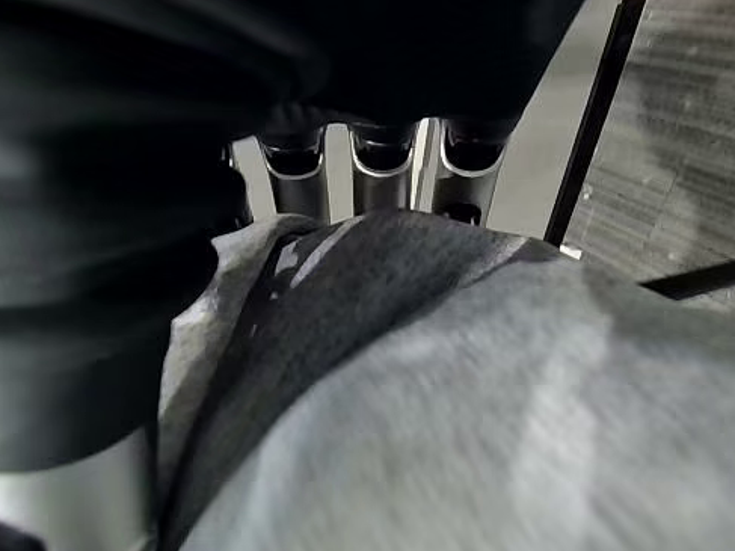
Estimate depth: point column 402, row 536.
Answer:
6.0 centimeters.
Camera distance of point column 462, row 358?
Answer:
7.4 centimeters.
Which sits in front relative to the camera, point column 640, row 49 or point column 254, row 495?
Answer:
Point column 254, row 495.
